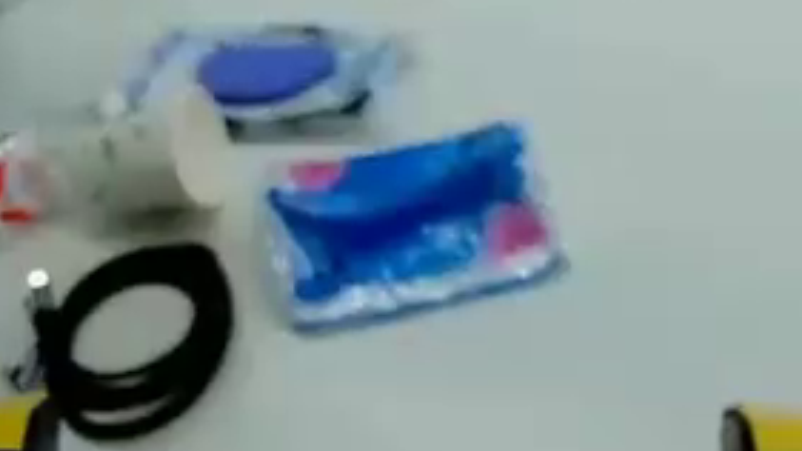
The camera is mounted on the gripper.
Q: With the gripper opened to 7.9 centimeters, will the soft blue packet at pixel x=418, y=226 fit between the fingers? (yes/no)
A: No
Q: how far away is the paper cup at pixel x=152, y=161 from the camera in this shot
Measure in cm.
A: 29.2 centimeters
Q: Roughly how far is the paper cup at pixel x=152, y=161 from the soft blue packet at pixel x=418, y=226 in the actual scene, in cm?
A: 13.7 centimeters
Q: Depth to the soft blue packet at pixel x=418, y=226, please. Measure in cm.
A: 28.6 centimeters
